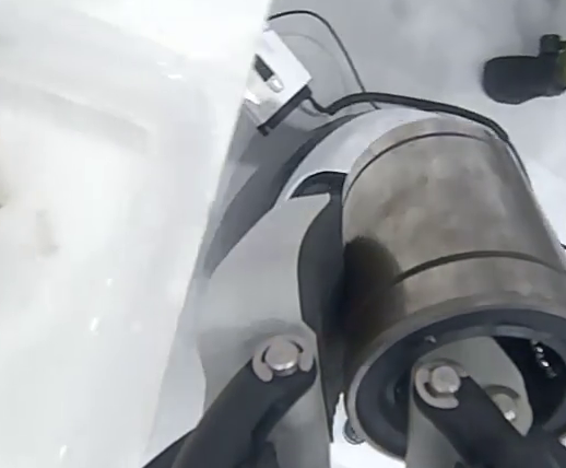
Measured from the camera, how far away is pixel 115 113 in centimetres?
28.5

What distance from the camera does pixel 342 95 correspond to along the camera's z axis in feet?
3.571

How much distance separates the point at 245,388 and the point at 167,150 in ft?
0.726

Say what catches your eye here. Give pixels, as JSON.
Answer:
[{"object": "cylinder", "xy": [456, 214]}]

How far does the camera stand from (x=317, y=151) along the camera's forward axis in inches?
32.56

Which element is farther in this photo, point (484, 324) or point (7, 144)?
point (7, 144)

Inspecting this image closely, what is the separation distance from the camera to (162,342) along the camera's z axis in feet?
0.997

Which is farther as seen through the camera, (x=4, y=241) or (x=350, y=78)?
(x=350, y=78)

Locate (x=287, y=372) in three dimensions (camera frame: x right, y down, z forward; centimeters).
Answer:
(0.1, 2.4, 9.4)

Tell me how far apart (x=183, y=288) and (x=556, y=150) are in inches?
48.18

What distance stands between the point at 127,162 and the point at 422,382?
0.232 m

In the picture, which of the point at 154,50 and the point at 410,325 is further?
the point at 154,50

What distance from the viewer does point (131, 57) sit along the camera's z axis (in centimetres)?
28.6

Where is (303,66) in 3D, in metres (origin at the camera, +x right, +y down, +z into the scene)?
(0.039, -0.319, 1.014)

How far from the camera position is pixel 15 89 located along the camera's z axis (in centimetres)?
27.2

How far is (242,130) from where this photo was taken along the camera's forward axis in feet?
3.561

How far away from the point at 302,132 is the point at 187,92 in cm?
80.0

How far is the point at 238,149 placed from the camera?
3.551ft
